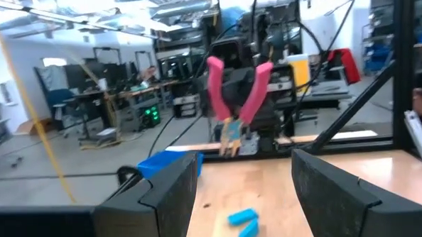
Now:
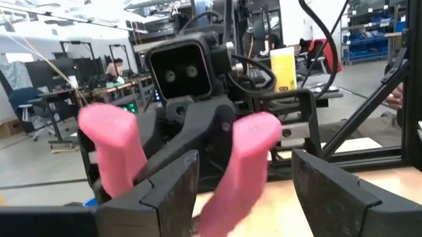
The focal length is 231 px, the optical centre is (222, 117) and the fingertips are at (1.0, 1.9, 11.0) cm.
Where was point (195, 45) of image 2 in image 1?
[235, 43]
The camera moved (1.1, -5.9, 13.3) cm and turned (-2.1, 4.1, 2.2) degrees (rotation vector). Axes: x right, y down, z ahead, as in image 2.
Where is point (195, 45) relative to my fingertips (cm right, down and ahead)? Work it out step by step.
In image 1: (235, 43)
Lens distortion: small, but the shift is too small to rely on once the turn is undone
Depth by eye ≈ 16.5 cm
Right of the camera = (x - centre x) × depth / focal length = (195 - 222) × 16.5 / 231 = -1.9 cm
Down from the camera = (y - centre y) × depth / focal length = (45 - 117) × 16.5 / 231 = -5.1 cm
From the fingertips = (right, down, depth) - fingertips = (-1.9, -5.1, 16.5) - (1.0, 1.9, 11.0) = (-2.9, -7.0, 5.5) cm
Would closing now pinch that exact spot? no
